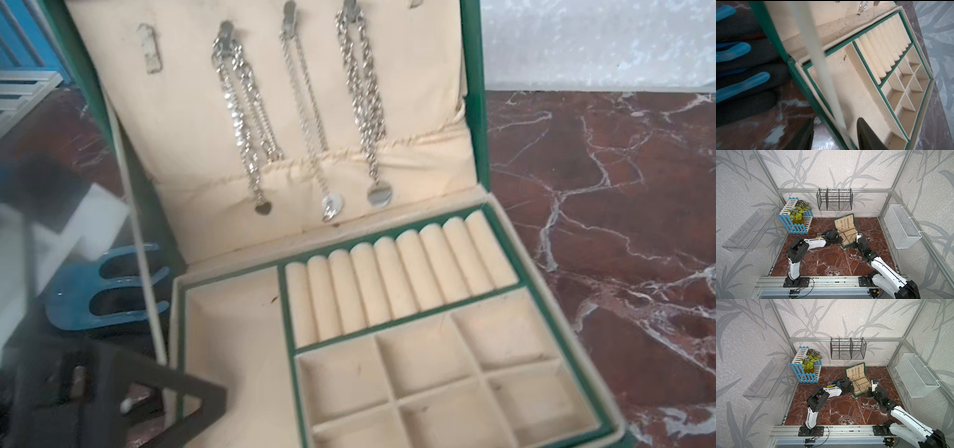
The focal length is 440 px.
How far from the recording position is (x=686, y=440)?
245 mm

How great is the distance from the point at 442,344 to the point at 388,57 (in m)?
0.168

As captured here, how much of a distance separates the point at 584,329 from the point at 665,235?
11.4 centimetres

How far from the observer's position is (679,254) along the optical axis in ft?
1.079

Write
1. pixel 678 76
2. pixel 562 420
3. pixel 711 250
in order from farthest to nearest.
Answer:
pixel 678 76
pixel 711 250
pixel 562 420

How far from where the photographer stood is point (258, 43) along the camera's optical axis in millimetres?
274

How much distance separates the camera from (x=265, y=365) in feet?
0.867

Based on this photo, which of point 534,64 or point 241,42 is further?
point 534,64

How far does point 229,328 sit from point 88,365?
101mm

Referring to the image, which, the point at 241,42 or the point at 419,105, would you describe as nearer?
the point at 241,42

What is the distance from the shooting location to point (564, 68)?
506mm

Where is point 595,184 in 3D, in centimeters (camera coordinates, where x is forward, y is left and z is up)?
(38.7, -21.3, 3.2)

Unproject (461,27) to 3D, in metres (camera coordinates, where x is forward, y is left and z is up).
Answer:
(0.283, -0.065, 0.111)

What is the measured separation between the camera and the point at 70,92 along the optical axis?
600mm

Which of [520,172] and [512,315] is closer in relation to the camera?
[512,315]

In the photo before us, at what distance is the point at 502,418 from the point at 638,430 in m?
0.111

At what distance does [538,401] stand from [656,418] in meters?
0.103

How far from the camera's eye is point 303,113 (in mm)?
294

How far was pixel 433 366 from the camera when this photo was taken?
0.805ft

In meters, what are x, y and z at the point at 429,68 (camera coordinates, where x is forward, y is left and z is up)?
(0.288, -0.046, 0.090)

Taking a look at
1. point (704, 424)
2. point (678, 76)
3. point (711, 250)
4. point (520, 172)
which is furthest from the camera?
point (678, 76)

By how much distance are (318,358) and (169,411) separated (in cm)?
8.6

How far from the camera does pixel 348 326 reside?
0.881 feet
